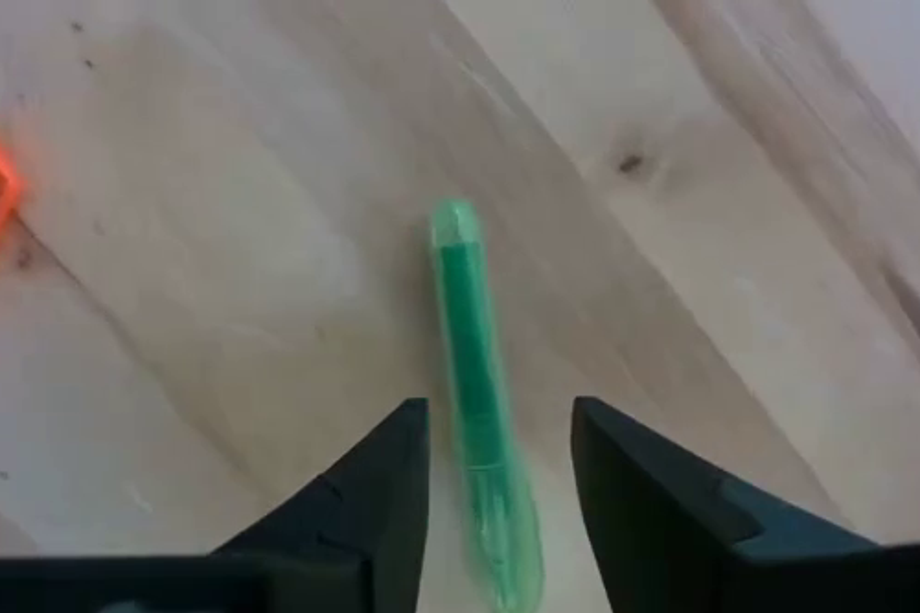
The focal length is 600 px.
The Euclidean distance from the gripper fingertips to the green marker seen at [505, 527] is 0.026 metres.
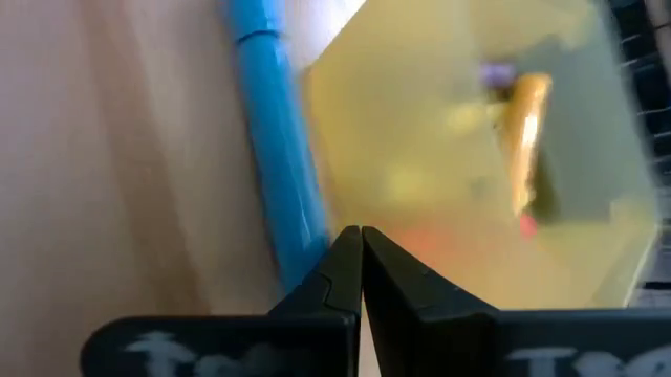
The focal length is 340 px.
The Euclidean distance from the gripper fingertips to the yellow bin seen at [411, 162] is 0.029 metres.
